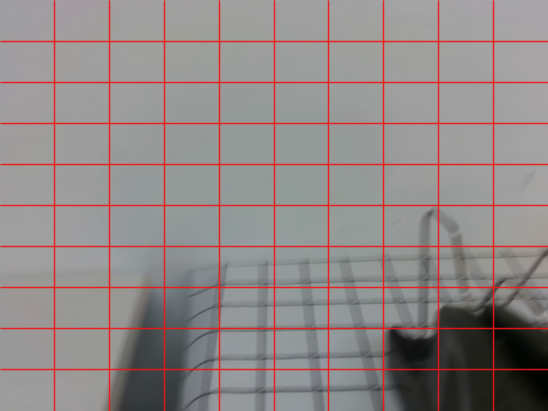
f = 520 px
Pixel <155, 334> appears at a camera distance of 27 in.
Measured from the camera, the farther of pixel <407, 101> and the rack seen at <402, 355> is pixel <407, 101>.
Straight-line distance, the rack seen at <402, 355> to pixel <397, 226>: 8 in.
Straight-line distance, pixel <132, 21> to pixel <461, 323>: 19 in.
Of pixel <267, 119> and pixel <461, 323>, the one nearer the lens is pixel <461, 323>.
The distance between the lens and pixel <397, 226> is 24 in.
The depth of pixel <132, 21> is 19 in.
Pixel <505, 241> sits 25 in from the camera.
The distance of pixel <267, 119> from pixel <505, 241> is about 13 in.
